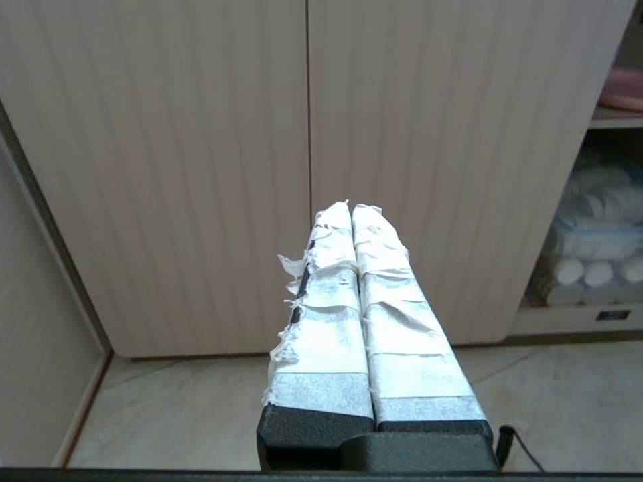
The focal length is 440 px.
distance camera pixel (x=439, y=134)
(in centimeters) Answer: 65.3 cm.
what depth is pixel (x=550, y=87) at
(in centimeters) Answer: 61.9 cm.
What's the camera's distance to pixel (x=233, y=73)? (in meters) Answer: 0.580 m.
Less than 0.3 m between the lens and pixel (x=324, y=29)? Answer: No.
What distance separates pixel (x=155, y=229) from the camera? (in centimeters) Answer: 72.6 cm.
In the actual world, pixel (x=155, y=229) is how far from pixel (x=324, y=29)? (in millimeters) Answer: 412 mm.
